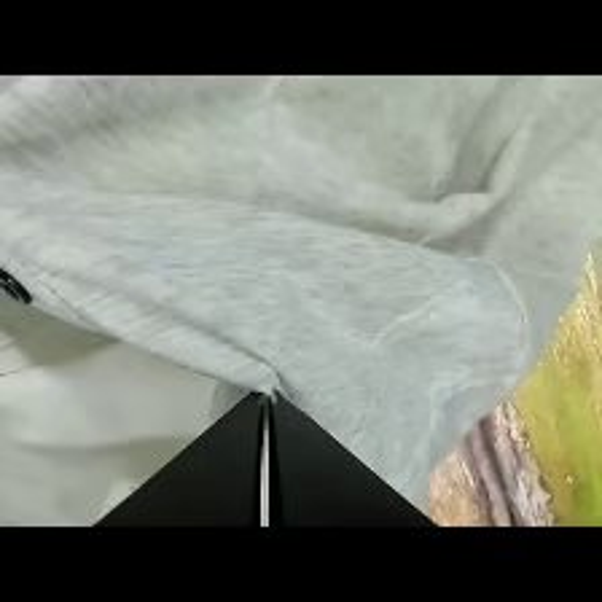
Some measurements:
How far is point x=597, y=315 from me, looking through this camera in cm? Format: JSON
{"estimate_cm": 41.0}
